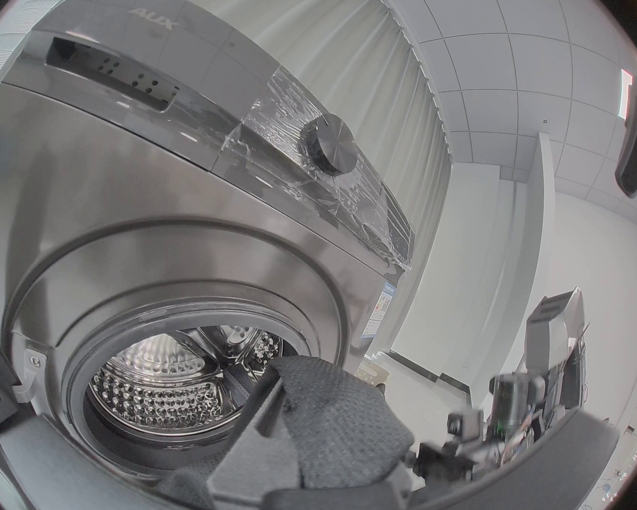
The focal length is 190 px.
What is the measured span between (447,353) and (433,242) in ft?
4.338

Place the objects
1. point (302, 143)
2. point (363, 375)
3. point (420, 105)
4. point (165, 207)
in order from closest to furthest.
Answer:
point (165, 207) < point (302, 143) < point (363, 375) < point (420, 105)

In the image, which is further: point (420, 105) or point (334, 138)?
point (420, 105)

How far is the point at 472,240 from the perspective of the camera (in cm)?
198.0

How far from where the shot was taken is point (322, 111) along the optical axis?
0.165m

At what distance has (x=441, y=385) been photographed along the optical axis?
172.8cm

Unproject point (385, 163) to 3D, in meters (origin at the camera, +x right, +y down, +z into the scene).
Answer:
(0.436, -0.590, 1.157)

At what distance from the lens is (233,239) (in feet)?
0.532

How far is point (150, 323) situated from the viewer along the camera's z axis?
110 mm

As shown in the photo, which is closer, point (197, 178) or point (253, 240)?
point (197, 178)

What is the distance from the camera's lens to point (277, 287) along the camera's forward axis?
0.207 metres

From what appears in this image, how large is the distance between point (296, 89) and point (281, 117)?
0.040 metres

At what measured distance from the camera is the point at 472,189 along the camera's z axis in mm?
2113

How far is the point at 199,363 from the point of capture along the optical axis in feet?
1.459

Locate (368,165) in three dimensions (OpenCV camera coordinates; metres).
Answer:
(0.063, -0.112, 0.230)

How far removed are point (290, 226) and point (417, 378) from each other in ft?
7.802

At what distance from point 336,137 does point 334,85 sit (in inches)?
37.41
